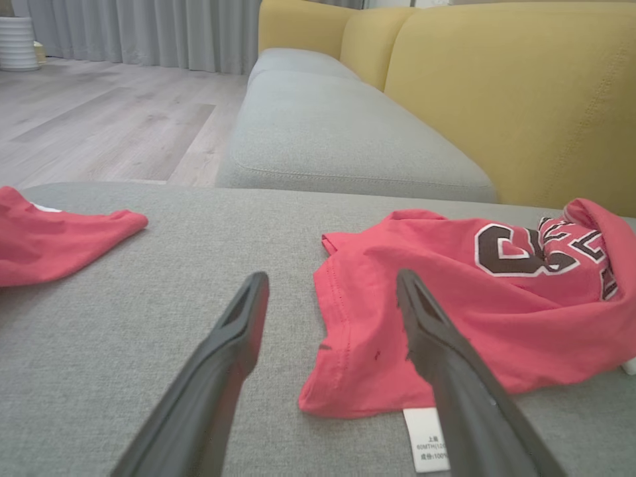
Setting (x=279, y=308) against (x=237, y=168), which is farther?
(x=237, y=168)

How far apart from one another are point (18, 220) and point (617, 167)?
85.1cm

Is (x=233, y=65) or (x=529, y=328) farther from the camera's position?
(x=233, y=65)

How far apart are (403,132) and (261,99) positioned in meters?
0.424

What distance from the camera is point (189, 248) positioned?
28.4cm

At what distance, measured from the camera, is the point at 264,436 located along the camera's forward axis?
162mm

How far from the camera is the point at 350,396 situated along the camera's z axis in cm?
17.3

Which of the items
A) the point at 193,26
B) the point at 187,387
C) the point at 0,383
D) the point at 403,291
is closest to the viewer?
the point at 187,387

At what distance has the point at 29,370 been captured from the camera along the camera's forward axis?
0.179 m

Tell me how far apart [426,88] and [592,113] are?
0.634 metres

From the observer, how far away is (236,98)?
250.0 cm

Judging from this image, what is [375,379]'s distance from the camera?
18.3 centimetres

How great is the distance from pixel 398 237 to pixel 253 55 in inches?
145.69

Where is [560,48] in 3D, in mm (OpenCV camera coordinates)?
(449, -354, 576)

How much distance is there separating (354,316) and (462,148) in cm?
78.7

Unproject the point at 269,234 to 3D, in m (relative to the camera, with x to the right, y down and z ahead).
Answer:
(-0.046, -0.003, 0.314)

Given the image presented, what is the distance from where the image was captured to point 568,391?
0.197 m

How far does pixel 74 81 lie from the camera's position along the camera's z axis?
239.8cm

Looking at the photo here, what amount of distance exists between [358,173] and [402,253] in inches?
15.47

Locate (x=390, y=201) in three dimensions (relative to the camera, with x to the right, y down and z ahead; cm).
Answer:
(9.6, -4.9, 42.5)

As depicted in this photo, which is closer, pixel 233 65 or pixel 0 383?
pixel 0 383

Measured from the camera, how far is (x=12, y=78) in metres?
2.290

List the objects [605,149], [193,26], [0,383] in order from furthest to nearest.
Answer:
[193,26] > [605,149] > [0,383]
